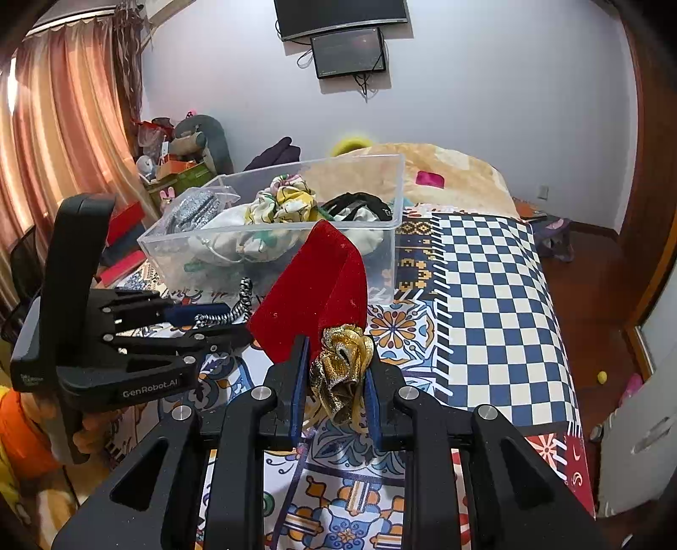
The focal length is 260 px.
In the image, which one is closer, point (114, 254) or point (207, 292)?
point (207, 292)

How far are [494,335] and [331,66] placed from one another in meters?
1.553

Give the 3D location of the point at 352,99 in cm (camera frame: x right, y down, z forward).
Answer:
(12.8, -106.5, 126.8)

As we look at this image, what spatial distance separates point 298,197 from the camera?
0.673 feet

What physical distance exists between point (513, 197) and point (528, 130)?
45.8 centimetres

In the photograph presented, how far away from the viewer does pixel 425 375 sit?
0.149m

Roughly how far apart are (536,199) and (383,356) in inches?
72.82

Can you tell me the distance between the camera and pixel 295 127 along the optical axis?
4.773 feet

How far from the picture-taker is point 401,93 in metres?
1.170

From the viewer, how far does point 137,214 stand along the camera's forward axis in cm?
96.6

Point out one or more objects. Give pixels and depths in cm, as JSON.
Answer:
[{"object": "bin", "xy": [389, 237], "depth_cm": 15.3}, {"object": "red velvet pouch", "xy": [313, 296], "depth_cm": 13.3}, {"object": "beige blanket", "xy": [449, 174], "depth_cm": 68.0}]

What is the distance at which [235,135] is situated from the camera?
1.560 metres

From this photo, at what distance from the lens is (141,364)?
104 millimetres

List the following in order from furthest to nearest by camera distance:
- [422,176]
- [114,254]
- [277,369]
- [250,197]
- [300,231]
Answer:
[114,254], [422,176], [250,197], [300,231], [277,369]

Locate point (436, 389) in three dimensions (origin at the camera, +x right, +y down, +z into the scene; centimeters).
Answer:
(6.4, 6.6, 14.0)

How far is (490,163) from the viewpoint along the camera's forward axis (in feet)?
4.177

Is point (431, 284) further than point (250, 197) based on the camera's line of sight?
No

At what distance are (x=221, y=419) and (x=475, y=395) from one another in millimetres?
139
